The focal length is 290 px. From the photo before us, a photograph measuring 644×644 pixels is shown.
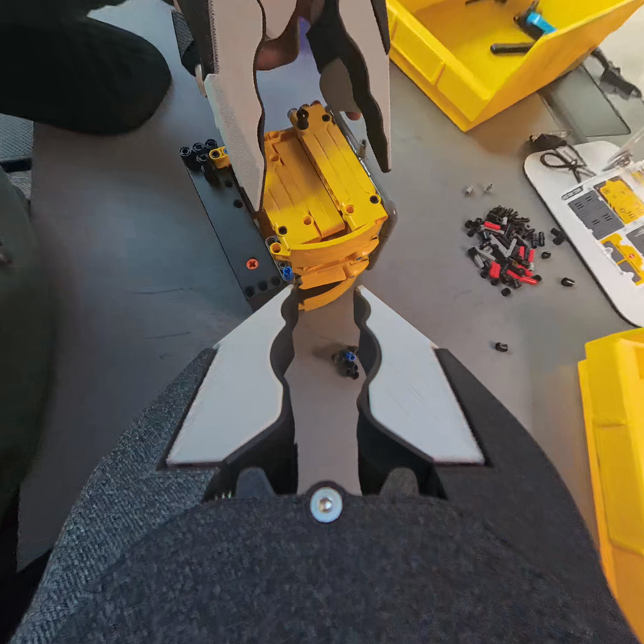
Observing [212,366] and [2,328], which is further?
[2,328]

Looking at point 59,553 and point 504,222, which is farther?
point 504,222

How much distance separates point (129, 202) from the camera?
0.251 metres

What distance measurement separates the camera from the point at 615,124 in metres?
0.381

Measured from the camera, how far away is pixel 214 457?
64mm

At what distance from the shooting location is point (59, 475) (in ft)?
0.616

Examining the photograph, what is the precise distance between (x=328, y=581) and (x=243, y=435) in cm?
3.4

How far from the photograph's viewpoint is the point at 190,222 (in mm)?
253

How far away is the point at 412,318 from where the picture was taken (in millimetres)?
252

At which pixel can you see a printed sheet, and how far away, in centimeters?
(619, 233), 30.1 centimeters

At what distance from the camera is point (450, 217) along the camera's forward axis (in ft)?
0.963

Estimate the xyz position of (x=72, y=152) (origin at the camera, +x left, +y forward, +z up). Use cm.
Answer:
(22.0, 25.9, 15.0)

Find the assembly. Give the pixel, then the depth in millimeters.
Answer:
(320, 203), 173 millimeters

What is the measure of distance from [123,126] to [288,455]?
0.322 meters

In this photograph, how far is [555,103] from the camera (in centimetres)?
37.8

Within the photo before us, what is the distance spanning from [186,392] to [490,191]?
1.180ft

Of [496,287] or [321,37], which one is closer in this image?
[321,37]

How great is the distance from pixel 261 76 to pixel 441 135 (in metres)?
0.214

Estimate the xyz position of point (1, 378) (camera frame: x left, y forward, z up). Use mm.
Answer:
(187, 175, -33)
